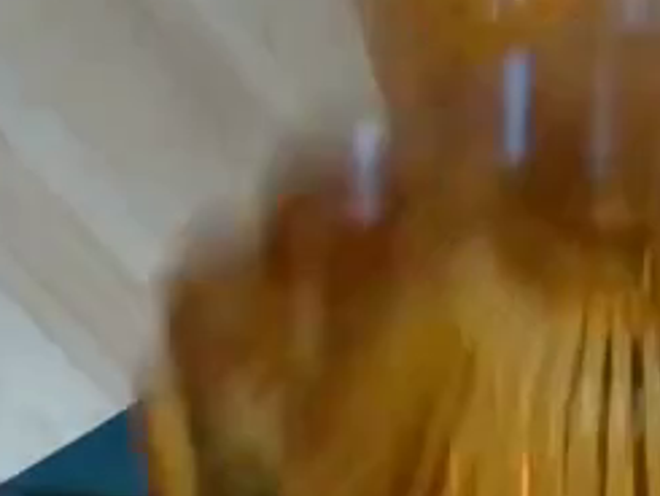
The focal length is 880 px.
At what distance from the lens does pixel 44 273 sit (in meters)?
0.146

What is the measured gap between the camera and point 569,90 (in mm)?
72

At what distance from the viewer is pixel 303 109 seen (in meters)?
0.114

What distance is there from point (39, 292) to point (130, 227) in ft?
0.078

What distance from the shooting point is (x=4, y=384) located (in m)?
0.164

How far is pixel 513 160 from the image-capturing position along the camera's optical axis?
0.074m

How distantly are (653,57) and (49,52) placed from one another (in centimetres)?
8.4

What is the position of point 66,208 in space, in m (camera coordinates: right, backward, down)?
(-0.039, -0.137, -0.006)

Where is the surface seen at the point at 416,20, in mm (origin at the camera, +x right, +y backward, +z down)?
(8, -83, -22)

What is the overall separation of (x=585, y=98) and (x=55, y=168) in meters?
0.087

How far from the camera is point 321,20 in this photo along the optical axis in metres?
0.106

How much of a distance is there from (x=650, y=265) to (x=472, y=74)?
2.3cm

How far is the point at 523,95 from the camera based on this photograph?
7.4cm

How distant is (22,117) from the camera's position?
0.425ft

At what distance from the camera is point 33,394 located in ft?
0.536

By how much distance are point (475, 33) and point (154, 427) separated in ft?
0.140

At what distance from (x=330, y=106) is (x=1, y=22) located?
47mm

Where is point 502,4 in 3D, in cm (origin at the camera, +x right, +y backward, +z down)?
(1.6, -7.6, -2.2)
